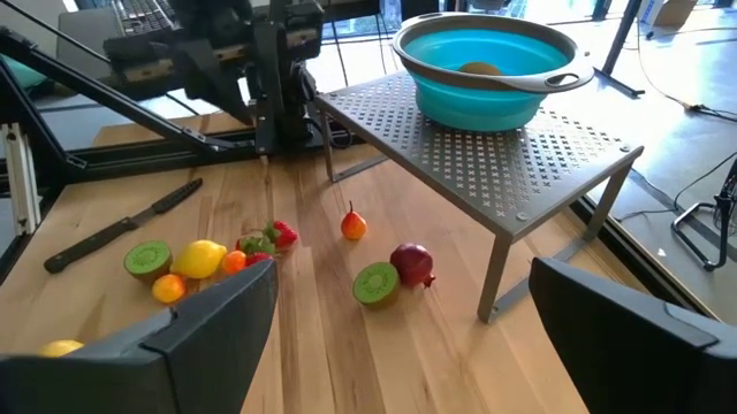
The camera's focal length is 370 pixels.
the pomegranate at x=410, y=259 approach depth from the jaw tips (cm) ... 26.0
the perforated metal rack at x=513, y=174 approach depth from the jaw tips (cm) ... 24.7
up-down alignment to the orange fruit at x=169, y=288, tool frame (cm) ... down 16.6
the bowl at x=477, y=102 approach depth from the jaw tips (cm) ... 27.3
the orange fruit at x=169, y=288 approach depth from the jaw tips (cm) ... 24.4
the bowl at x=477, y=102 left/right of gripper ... right
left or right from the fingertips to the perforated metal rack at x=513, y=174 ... right
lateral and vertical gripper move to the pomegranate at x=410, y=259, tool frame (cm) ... right 2.6; down 13.9
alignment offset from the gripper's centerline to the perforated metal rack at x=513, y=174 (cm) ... right 12.0; down 4.1
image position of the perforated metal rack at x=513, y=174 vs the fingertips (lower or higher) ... higher
